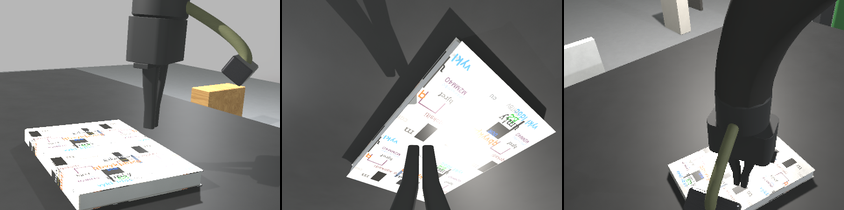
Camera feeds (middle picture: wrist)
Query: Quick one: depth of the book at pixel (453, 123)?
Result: ~14.7 centimetres
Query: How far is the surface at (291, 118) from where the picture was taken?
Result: ~16.3 centimetres
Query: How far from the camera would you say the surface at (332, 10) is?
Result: ~10.6 centimetres
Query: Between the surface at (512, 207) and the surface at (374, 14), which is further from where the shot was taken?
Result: the surface at (512, 207)
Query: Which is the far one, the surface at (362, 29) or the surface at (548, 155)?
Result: the surface at (548, 155)
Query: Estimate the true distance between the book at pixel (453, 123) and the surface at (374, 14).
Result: ~12.3 centimetres
